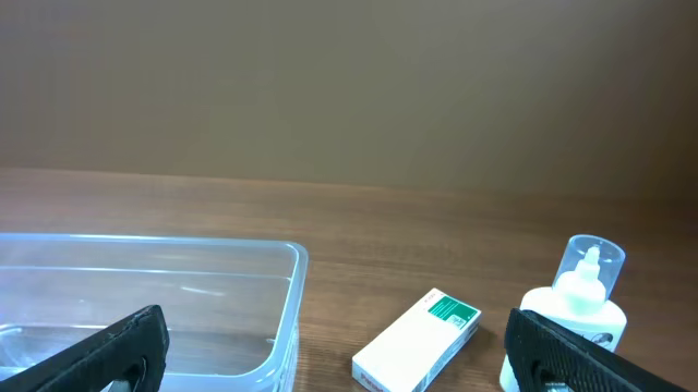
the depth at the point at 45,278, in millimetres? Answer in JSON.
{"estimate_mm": 323}
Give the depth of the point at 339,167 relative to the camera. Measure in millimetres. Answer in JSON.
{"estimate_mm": 634}
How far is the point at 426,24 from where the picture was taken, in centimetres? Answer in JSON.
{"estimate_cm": 51.5}
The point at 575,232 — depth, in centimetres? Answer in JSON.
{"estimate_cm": 50.1}
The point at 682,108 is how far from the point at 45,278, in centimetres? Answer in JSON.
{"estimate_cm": 83.4}
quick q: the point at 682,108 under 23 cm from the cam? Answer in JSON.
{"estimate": false}
